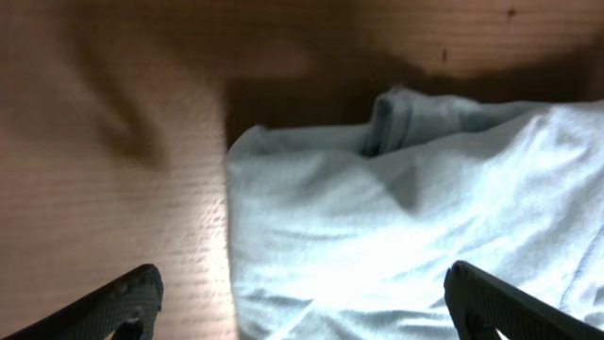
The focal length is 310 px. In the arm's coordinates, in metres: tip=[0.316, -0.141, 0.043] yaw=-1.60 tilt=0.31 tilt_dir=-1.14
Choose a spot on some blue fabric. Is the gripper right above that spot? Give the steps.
Blue fabric: pixel (458, 180)
Spot straight below the gripper: (276, 219)
Error right in the picture ≈ 0.080 m
Error up in the picture ≈ 0.016 m
Picture right, in the arm's axes = (cos(yaw), sin(yaw)) = (cos(-1.60), sin(-1.60)) = (-0.029, -1.000)
Picture up, in the arm's axes = (-sin(yaw), cos(yaw)) = (1.000, -0.029)
Move = error right * picture right + error up * picture up = 0.080 * (-0.029, -1.000) + 0.016 * (1.000, -0.029) = (0.014, -0.080) m
Target = tip + move = (0.316, -0.141) + (0.014, -0.080) = (0.330, -0.221) m
Length of the move = sqrt(0.014^2 + (-0.080)^2) = 0.081 m
Lined up (within 0.02 m)? 0.081 >= 0.02, so no
